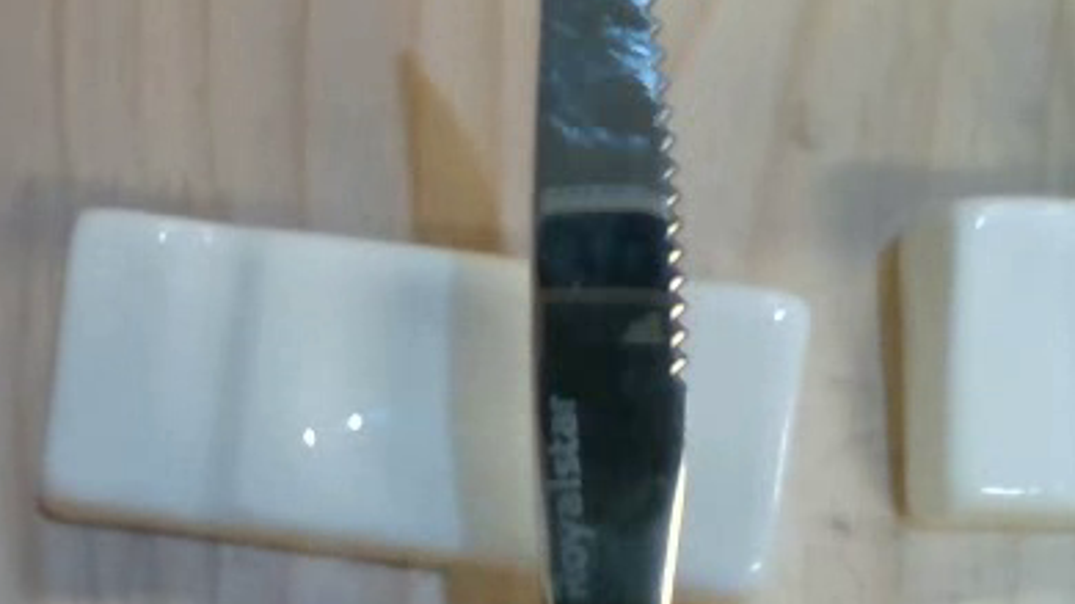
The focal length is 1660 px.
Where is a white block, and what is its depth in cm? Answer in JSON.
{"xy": [1043, 304], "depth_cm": 22.6}
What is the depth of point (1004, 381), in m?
0.226
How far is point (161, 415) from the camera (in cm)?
23.6
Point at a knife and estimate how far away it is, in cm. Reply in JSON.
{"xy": [607, 304], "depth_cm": 16.5}
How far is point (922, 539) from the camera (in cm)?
23.9
